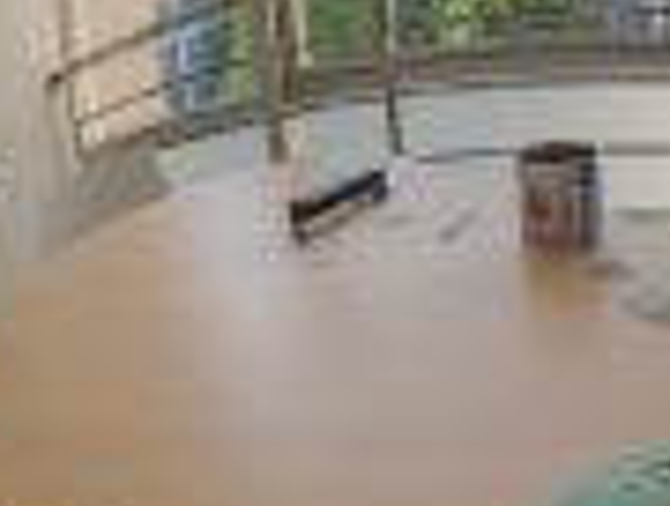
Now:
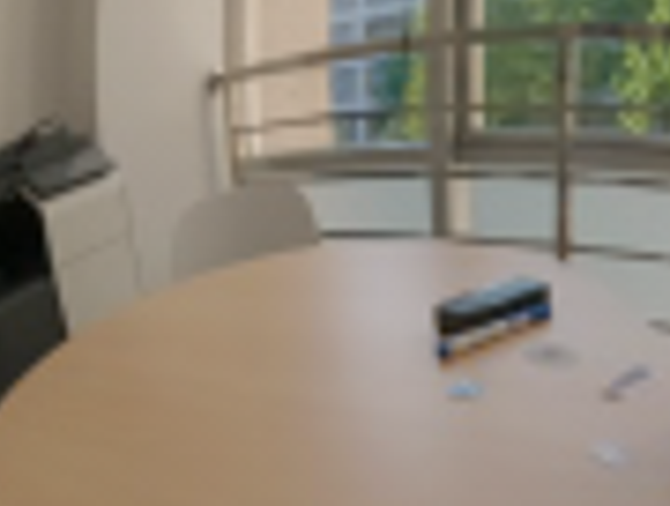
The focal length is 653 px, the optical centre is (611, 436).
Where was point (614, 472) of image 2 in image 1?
[454, 286]
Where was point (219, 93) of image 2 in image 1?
[59, 89]
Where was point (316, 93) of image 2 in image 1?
[147, 68]
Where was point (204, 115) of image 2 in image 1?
[48, 112]
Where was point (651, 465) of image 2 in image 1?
[485, 276]
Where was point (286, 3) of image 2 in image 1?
out of view
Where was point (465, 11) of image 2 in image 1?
out of view
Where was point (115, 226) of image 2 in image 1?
out of view
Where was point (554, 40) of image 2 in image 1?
out of view
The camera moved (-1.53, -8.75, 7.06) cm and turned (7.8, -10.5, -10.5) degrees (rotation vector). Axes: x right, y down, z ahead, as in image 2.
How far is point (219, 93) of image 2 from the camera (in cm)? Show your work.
Match in image 1: (59, 89)
Lens distortion: too large to triangulate
Estimated depth ≈ 179.0 cm
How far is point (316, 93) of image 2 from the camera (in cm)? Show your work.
Match in image 1: (147, 68)
Lens distortion: too large to triangulate
Estimated depth ≈ 185.1 cm
